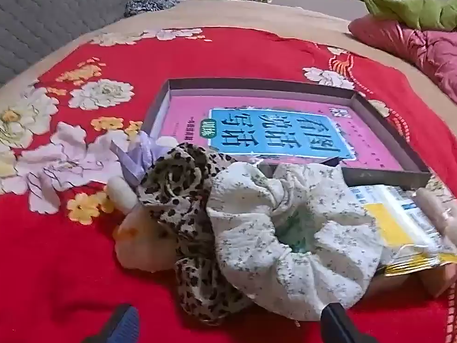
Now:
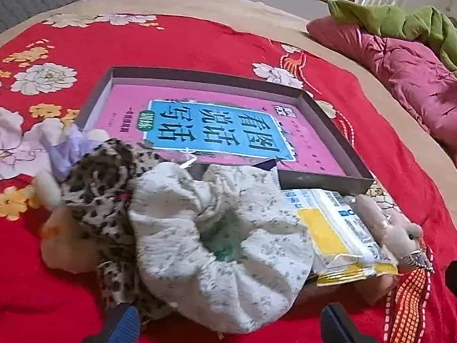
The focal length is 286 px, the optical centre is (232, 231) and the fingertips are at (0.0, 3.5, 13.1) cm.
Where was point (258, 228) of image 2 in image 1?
[330, 220]
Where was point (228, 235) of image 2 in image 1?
[300, 229]
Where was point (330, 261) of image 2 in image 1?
[397, 251]
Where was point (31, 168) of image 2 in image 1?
[100, 176]
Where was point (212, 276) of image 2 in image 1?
[289, 266]
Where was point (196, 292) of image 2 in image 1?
[274, 282]
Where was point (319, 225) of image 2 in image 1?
[384, 219]
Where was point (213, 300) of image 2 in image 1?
[291, 288]
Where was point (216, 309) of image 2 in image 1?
[294, 297]
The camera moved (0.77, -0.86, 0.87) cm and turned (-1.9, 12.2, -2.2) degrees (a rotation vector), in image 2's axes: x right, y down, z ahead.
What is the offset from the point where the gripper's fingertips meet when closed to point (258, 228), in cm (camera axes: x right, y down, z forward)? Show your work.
Match in image 1: (330, 220)
Lens distortion: small
With the camera's turn undone = (330, 220) rotated by (1.9, -12.2, 2.2) degrees = (266, 214)
Shift in y = 214 − 228 = -14 px
Pixels from centre = 214 − 231 = -17 px
Depth = (focal length × move down − pixels from centre × move ahead) ÷ shift = (286 × (-0.86) − (-17) × 0.87) ÷ (-14) = (-245.96 − (-14.79)) ÷ (-14) = -231.17 ÷ (-14) = 16.5 cm
Right of the camera = (x − centre x) × depth ÷ focal length = (258 − 232) × 16.5 ÷ 286 = 1.5 cm
Down from the camera = (y − centre y) × depth ÷ focal length = (228 − 231) × 16.5 ÷ 286 = -0.2 cm
From the fingertips = (right, down, depth) − fingertips = (1.5, -0.2, 16.5) − (0.0, 3.5, 13.1) = (1.5, -3.7, 3.4) cm
Between the fingers? no
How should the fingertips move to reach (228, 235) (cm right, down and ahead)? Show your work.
Match in image 1: (300, 229)
Lens distortion: small
With the camera's turn undone = (300, 229) rotated by (1.9, -12.2, 2.2) degrees = (238, 221)
Shift in y = 221 − 235 = -14 px
Pixels from centre = 221 − 231 = -10 px
Depth = (focal length × move down − pixels from centre × move ahead) ÷ shift = (286 × (-0.86) − (-10) × 0.87) ÷ (-14) = (-245.96 − (-8.7)) ÷ (-14) = -237.26 ÷ (-14) = 16.9 cm
Right of the camera = (x − centre x) × depth ÷ focal length = (228 − 232) × 16.9 ÷ 286 = -0.2 cm
Down from the camera = (y − centre y) × depth ÷ focal length = (235 − 231) × 16.9 ÷ 286 = 0.2 cm
From the fingertips = (right, down, depth) − fingertips = (-0.2, 0.2, 16.9) − (0.0, 3.5, 13.1) = (-0.2, -3.3, 3.8) cm
Between the fingers? no
